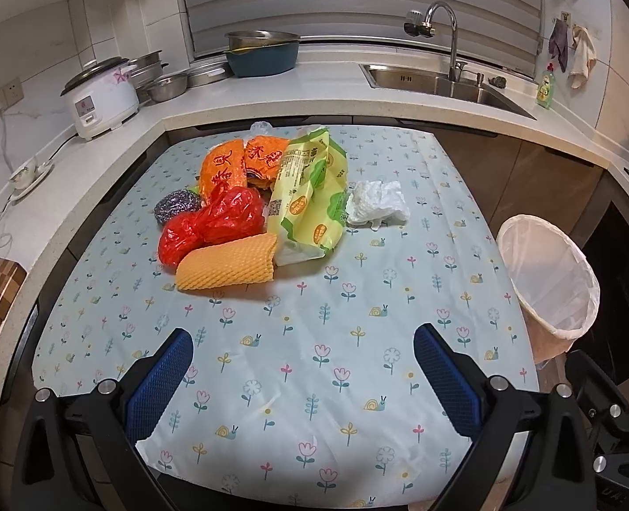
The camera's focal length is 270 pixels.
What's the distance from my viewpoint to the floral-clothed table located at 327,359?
24.7 centimetres from the camera.
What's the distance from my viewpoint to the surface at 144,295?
30.4 centimetres from the camera.
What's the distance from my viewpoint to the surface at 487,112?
53.9 centimetres from the camera.
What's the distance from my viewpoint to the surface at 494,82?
81.0 centimetres from the camera.
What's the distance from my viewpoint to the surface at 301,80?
68.7 centimetres from the camera.
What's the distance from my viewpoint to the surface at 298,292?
29.8 centimetres from the camera.
